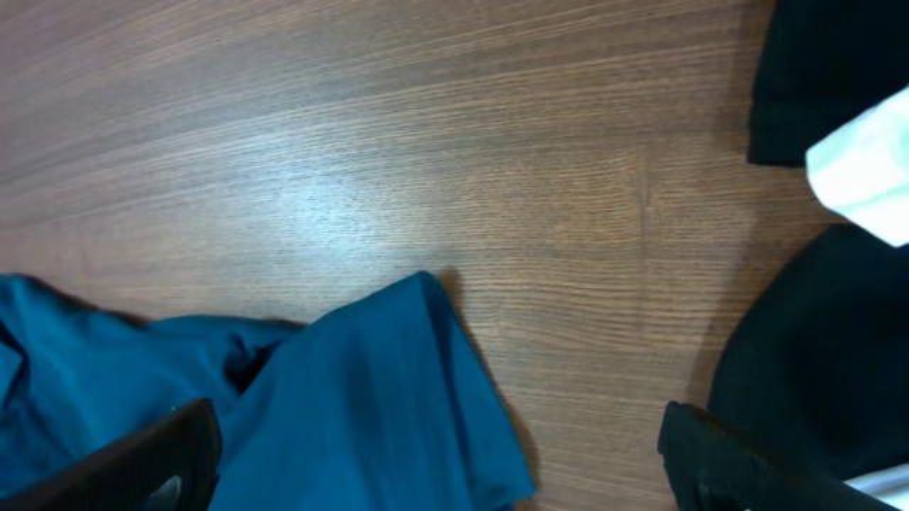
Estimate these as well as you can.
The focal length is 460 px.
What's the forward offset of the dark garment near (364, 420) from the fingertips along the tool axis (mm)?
126
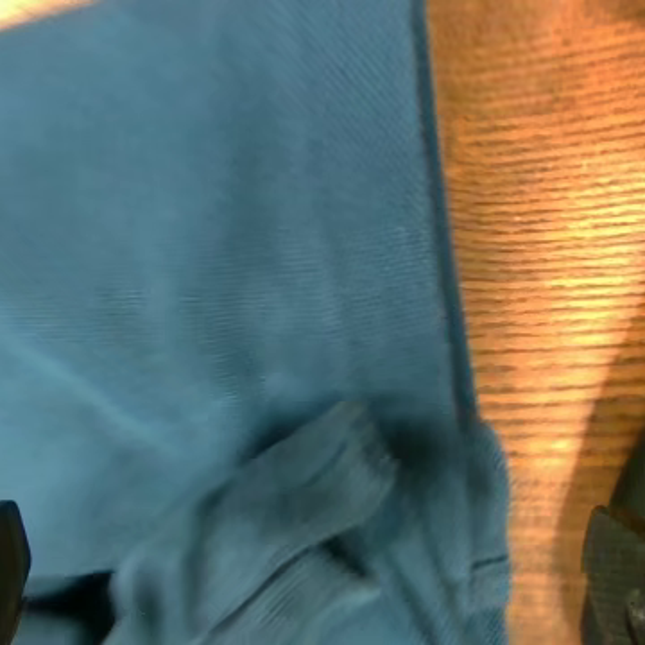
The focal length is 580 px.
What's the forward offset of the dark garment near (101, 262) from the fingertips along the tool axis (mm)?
69
